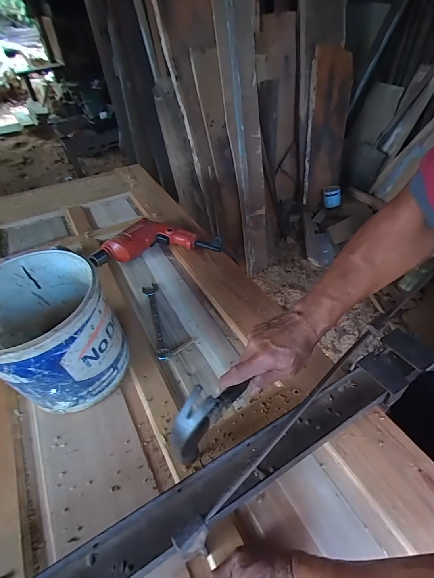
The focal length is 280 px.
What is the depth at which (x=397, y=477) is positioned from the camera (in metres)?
0.377

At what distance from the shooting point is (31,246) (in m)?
0.777

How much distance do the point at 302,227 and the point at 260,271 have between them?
1.795ft

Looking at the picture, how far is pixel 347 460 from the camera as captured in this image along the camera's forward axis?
38.9cm

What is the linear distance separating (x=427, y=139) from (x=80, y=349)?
247.4cm

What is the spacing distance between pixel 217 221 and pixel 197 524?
1.268 m

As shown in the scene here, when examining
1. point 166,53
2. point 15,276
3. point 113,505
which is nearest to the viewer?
point 113,505

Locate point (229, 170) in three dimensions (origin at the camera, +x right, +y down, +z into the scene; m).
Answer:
(0.062, -0.577, 1.370)

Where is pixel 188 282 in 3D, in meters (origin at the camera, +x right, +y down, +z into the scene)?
(-0.067, -0.015, 0.660)

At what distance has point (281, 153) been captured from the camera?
1.871m

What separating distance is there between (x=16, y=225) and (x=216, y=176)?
2.723 feet

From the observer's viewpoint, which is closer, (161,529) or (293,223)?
(161,529)

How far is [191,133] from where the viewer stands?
1218 millimetres

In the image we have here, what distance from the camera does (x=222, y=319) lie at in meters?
0.573

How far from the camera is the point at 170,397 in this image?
0.453m

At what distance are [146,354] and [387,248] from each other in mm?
416

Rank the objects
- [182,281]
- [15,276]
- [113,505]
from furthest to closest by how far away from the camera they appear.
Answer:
[182,281]
[15,276]
[113,505]

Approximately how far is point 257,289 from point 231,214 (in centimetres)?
86.7

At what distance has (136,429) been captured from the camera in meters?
0.428

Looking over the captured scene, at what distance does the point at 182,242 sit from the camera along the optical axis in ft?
2.333

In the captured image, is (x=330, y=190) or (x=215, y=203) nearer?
(x=215, y=203)

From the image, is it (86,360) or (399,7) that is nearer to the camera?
(86,360)

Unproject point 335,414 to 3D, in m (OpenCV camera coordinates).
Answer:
(0.173, 0.182, 0.410)
